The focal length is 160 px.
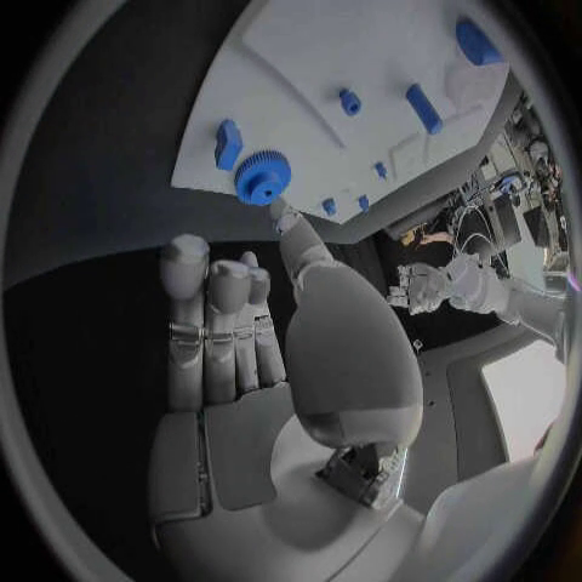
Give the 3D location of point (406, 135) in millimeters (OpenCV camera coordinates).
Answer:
(157, -162, 143)

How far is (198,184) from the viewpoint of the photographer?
13.4 centimetres

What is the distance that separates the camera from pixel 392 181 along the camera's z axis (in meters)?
0.26

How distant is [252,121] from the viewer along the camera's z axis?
0.326 ft

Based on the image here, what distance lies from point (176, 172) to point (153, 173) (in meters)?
0.02

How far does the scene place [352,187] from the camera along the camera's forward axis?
0.811 ft

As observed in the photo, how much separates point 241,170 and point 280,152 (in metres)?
0.04

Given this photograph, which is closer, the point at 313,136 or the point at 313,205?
the point at 313,136

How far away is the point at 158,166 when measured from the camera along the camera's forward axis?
98 millimetres

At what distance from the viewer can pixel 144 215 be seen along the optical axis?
0.433 feet

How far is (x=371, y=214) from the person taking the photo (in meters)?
0.44

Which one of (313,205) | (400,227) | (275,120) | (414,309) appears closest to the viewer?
(275,120)

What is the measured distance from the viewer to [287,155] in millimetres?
145

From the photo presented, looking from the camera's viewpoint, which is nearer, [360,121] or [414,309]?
[360,121]

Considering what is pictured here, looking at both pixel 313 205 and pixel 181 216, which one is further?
pixel 313 205

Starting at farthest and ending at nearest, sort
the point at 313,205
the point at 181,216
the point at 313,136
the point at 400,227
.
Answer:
the point at 400,227, the point at 313,205, the point at 181,216, the point at 313,136

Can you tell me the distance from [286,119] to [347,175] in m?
0.14

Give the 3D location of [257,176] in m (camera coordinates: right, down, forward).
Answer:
(-0.027, -0.086, 0.140)

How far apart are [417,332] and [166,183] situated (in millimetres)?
3068

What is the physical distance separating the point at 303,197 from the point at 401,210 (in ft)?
1.75

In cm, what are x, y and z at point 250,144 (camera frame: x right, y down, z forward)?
(-3.1, -10.1, 11.9)

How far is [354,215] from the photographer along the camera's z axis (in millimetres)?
379

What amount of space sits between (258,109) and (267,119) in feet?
0.04
